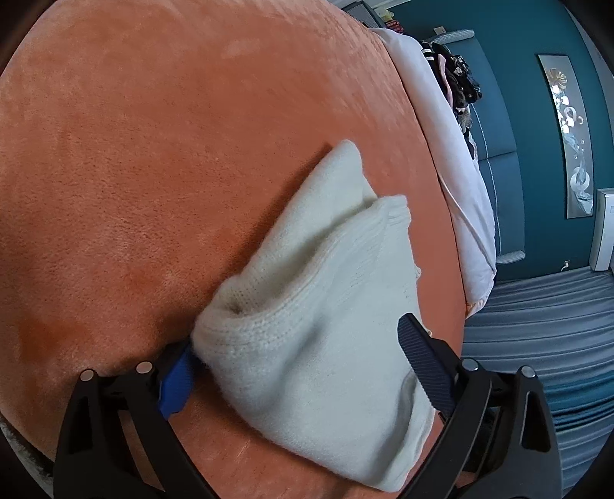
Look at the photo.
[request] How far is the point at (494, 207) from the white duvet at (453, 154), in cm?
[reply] Around 117.1 cm.
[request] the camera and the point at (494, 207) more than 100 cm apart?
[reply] Yes.
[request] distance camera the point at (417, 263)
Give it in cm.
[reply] Around 37.5 cm.
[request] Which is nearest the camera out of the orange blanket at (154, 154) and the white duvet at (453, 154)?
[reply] The orange blanket.
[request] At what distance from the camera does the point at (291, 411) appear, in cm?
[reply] Around 10.2 cm.
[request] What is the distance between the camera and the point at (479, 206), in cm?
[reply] Around 88.1 cm.
